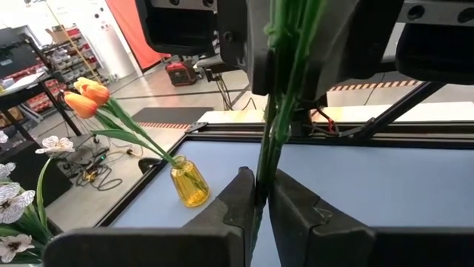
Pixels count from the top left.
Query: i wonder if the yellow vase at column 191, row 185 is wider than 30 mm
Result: yep
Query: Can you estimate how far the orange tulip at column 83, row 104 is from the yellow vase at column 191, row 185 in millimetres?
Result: The real-world distance between the yellow vase at column 191, row 185 and the orange tulip at column 83, row 104 is approximately 250 mm.
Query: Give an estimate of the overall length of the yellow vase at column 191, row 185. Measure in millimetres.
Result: A ruler laid along the yellow vase at column 191, row 185 would read about 115 mm.
